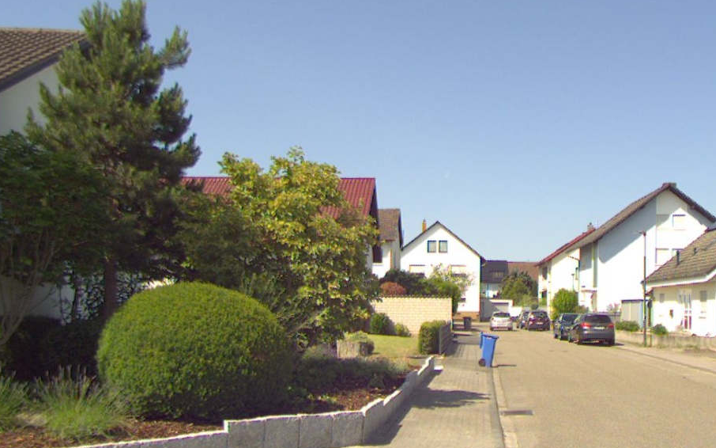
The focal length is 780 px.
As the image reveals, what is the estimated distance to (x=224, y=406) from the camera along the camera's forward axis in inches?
332

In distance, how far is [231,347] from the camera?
847 centimetres

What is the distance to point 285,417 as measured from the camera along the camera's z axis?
779cm

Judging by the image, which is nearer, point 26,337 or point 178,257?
point 26,337

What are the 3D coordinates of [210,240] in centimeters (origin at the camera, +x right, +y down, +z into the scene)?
(-219, 25, 1176)

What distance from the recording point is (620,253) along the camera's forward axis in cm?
6284

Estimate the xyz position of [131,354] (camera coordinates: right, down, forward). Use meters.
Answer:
(-2.37, 1.32, 8.24)

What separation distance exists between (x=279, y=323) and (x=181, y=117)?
16.1 feet

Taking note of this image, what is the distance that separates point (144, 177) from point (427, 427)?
19.2 feet

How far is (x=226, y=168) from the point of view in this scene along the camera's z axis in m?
13.1

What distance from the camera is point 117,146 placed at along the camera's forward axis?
46.2 feet

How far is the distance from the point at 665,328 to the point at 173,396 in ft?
120

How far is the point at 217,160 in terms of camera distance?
12764 mm

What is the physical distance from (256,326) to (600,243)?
2290 inches

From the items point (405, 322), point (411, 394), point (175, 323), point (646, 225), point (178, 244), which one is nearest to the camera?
point (175, 323)

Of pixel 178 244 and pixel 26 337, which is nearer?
pixel 26 337

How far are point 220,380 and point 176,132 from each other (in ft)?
21.9

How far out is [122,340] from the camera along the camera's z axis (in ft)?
27.3

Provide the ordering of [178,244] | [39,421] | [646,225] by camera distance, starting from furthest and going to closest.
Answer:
[646,225], [178,244], [39,421]

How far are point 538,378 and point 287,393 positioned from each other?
7764 mm

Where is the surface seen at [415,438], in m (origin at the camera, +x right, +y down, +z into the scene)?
(0.66, 2.37, 8.80)

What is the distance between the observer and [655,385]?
1527 cm

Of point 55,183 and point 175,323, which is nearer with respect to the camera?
point 175,323
